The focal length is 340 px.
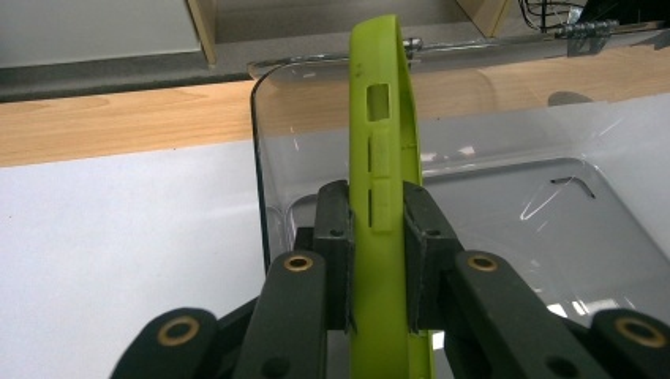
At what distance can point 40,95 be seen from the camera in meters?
1.171

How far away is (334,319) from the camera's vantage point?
80mm

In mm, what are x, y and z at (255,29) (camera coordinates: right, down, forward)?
(-354, -702, 1495)

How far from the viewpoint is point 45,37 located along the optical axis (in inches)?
44.48

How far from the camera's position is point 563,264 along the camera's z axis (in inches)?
7.96

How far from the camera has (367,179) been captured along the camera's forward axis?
0.315ft

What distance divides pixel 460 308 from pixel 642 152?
28.6 cm

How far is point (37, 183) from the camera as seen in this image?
22.7 cm

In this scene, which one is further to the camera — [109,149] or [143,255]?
[109,149]

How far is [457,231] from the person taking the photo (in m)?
0.214

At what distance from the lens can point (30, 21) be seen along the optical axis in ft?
3.550

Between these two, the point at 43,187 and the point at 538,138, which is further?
the point at 538,138

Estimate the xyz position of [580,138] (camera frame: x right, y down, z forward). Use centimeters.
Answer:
(19.0, -4.0, 26.4)

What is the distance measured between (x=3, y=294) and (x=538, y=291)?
11.61 inches

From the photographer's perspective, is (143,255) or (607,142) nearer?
(143,255)

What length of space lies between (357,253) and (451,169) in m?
0.171

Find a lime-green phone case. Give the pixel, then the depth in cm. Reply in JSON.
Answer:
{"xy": [386, 182], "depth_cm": 9.5}

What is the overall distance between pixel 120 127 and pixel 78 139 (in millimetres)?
33
